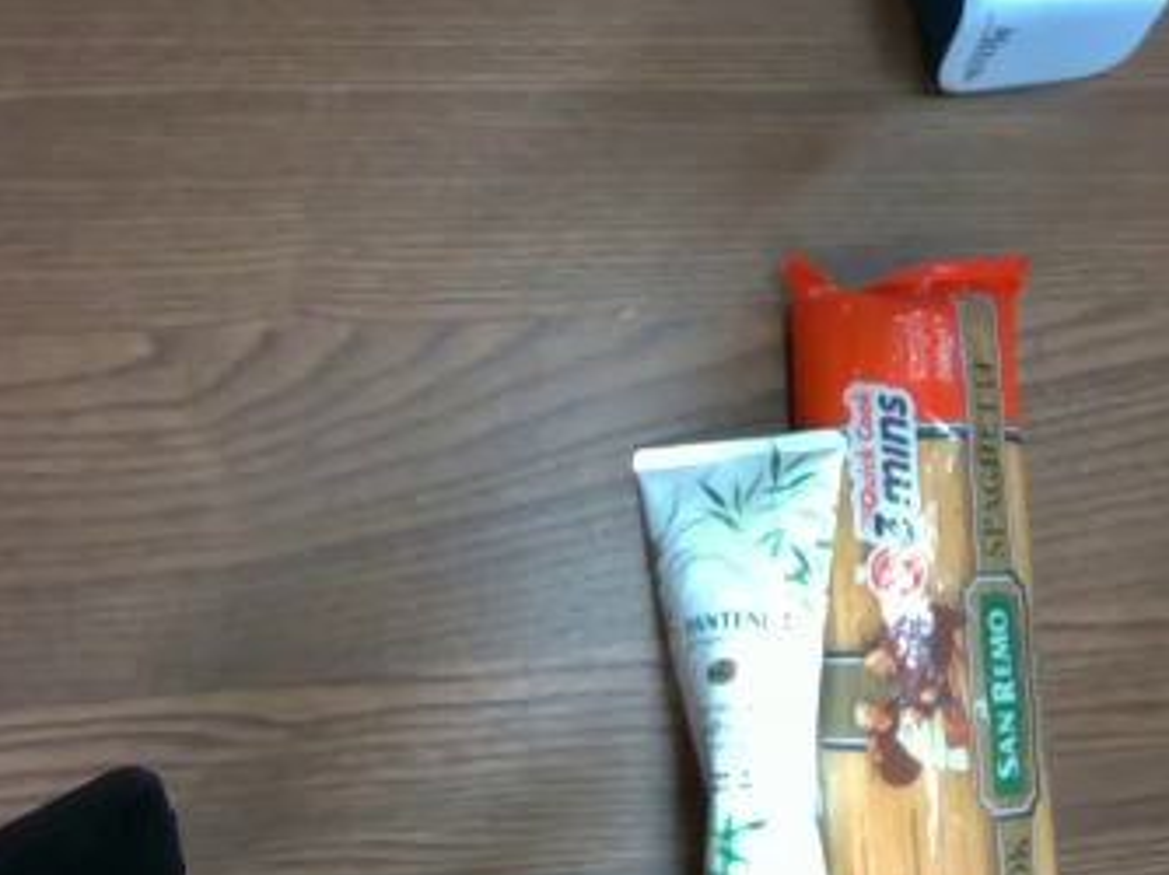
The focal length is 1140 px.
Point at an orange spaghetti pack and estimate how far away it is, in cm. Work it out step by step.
Position in the image: (904, 344)
Endpoints: (826, 666), (1033, 653)
Apparent size = √((1033 − 826)² + (666 − 653)²) = 207 px
True size ≈ 7.3 cm
Depth = focal length × true size / apparent size = 1140 × 7.3 / 207 = 40.2 cm
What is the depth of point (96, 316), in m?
0.386
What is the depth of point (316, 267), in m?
0.405
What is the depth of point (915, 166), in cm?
46.0
